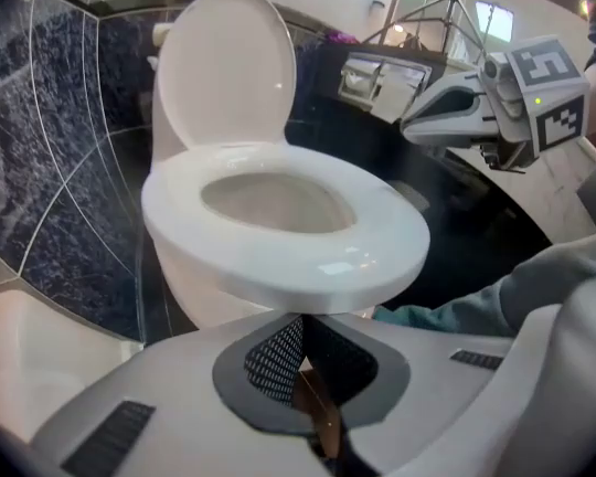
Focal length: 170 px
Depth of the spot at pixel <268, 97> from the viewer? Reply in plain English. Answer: About 36.0cm.
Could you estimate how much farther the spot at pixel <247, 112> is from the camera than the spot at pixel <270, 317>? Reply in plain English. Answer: My estimate is 26.3cm.
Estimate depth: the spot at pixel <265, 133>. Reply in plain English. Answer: The depth is 41.5cm.
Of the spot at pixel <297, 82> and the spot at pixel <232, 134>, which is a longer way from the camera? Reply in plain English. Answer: That would be the spot at pixel <297, 82>.
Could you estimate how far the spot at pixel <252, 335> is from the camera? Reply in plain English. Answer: Approximately 7.8cm.
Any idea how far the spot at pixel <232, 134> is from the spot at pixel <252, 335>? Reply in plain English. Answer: Best guess: 46.2cm.
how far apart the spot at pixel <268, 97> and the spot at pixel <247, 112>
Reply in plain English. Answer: Close to 7.3cm.
